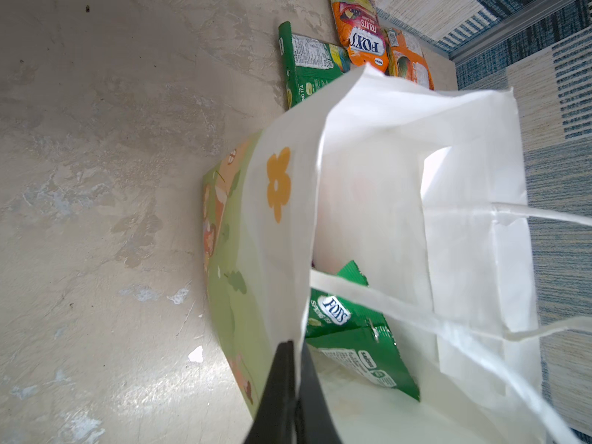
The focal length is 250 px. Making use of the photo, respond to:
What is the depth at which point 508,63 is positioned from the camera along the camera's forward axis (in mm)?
636

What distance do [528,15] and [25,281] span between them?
1.024m

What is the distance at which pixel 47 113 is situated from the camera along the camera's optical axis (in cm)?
24.0

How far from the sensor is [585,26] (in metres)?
0.526

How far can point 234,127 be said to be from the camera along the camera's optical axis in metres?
0.342

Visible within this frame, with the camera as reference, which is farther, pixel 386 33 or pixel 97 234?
pixel 386 33

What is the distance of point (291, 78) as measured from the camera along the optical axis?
37.2 cm

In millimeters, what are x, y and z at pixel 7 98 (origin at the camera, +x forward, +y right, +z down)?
(226, -273, -109)

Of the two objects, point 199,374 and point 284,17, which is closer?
point 199,374

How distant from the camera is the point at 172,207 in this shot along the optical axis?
29.5cm

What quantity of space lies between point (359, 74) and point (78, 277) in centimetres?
30.5

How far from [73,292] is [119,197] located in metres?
0.097

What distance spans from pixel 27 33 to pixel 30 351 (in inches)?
11.35

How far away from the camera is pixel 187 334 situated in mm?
295

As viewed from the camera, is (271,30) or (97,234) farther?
(271,30)

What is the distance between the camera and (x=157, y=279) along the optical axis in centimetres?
28.2

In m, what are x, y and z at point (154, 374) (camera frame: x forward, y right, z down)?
(0.275, -0.156, 0.157)
